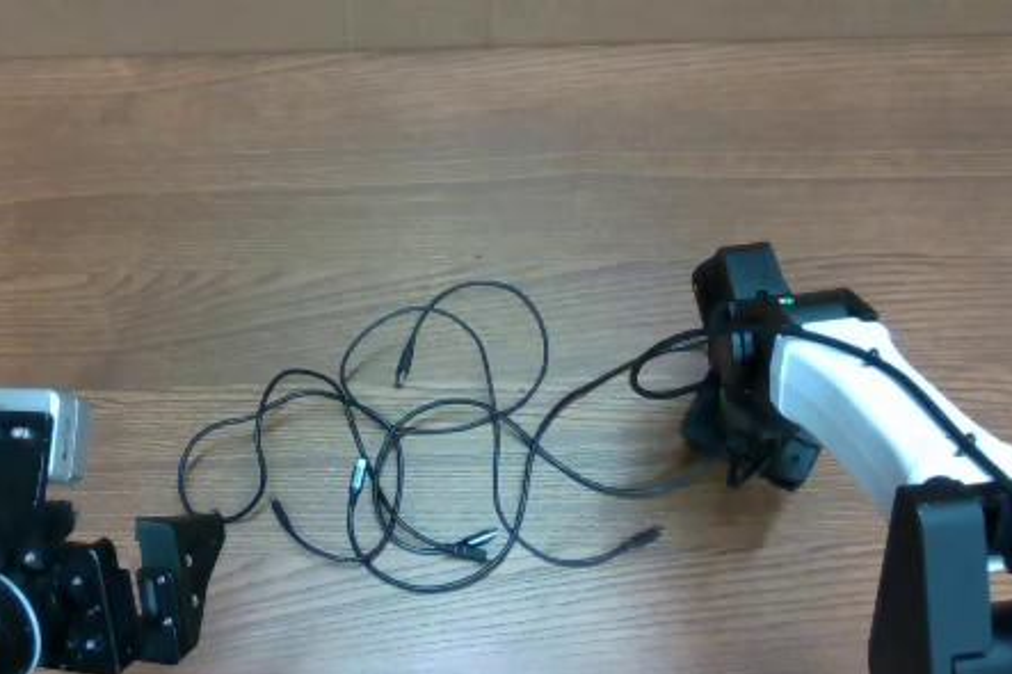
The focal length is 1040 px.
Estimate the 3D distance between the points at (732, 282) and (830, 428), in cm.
17.3
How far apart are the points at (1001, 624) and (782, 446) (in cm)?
33.0
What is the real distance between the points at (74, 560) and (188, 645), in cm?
6.6
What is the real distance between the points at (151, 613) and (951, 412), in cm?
41.0
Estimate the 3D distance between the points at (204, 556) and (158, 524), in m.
0.06
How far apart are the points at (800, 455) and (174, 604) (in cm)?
52.8
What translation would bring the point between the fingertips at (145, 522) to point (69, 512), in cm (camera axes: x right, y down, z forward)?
-4.6, -0.3, 1.5
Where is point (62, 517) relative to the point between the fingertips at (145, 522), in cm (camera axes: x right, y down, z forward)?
-4.8, -0.1, 1.0
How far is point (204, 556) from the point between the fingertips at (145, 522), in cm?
5.6
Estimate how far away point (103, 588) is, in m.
0.46
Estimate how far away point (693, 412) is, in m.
0.83
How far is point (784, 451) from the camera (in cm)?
80.5
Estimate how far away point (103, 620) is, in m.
0.46
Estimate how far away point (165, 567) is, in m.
0.47
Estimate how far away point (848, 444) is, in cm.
56.7
